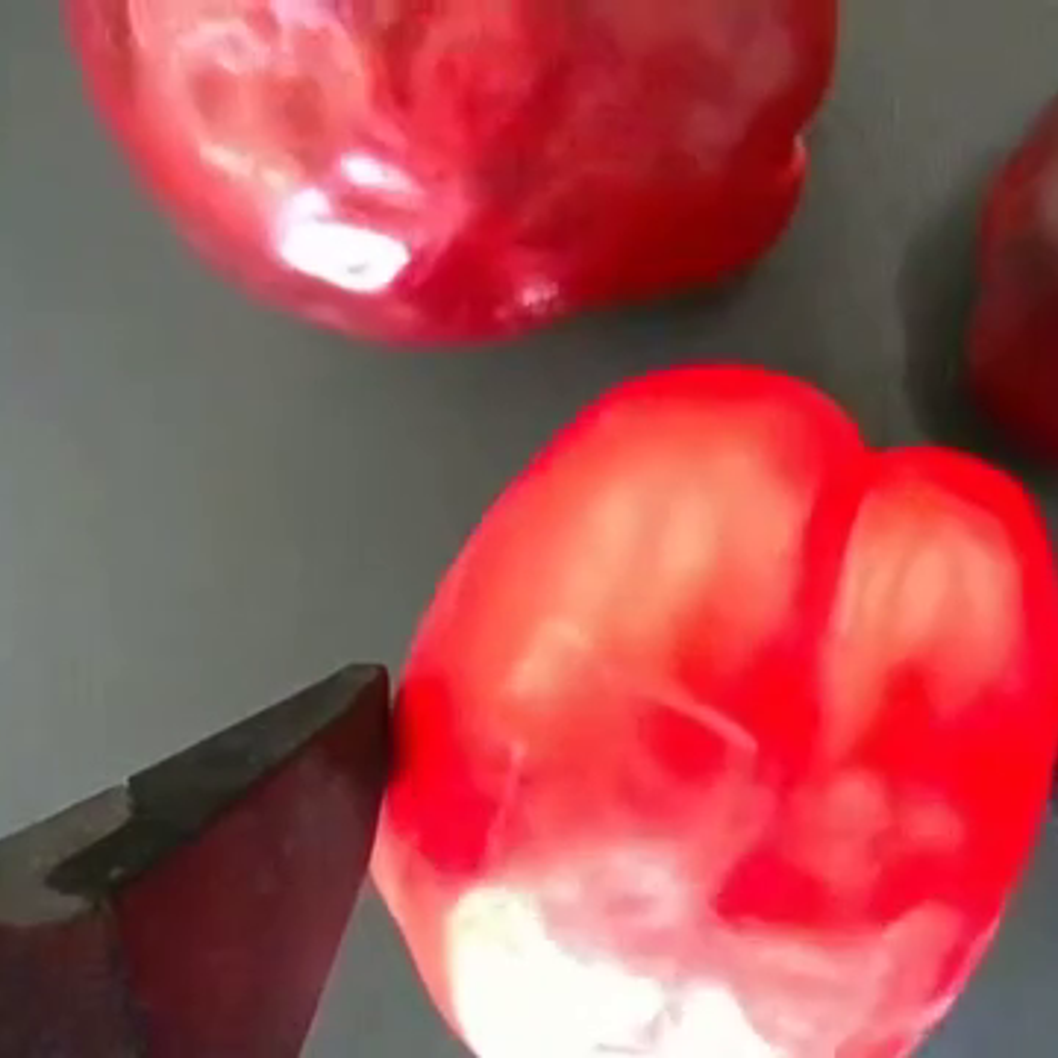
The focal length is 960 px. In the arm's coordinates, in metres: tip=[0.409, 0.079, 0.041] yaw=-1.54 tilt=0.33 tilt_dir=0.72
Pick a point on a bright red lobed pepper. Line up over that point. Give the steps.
Bright red lobed pepper: at (742, 706)
Spot straight below the gripper: (718, 703)
Error right in the picture ≈ 0.005 m
Error up in the picture ≈ 0.007 m
Picture right, in the arm's axes = (cos(yaw), sin(yaw)) = (cos(-1.54), sin(-1.54)) = (0.031, -1.000)
Picture up, in the arm's axes = (-sin(yaw), cos(yaw)) = (1.000, 0.031)
Move = error right · picture right + error up · picture up = 0.005 · (0.031, -1.000) + 0.007 · (1.000, 0.031) = (0.007, -0.005) m
New position = tip + move = (0.409, 0.079) + (0.007, -0.005) = (0.416, 0.074) m
Length of the move = √(0.007² + (-0.005)²) = 0.009 m
Lined up before moving (within 0.02 m)? 0.009 < 0.02, so yes
